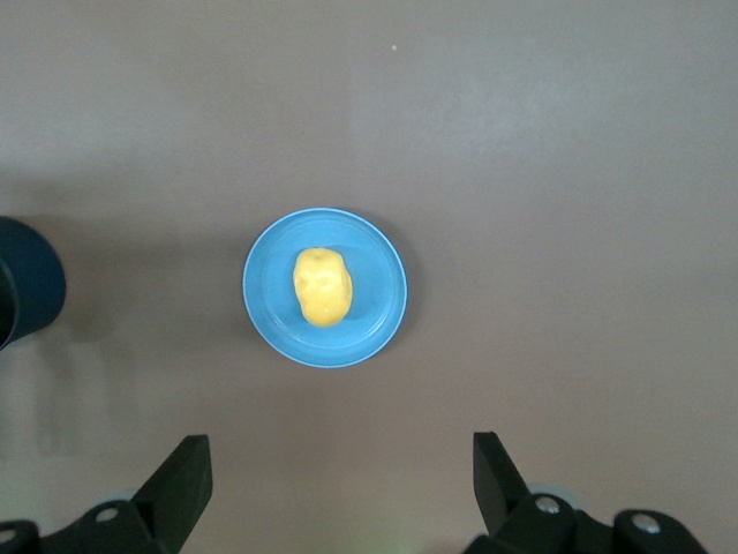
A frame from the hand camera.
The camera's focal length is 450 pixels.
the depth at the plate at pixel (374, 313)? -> 21.4 inches
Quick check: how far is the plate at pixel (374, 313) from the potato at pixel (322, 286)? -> 3.4 inches
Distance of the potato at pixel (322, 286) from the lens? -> 19.2 inches
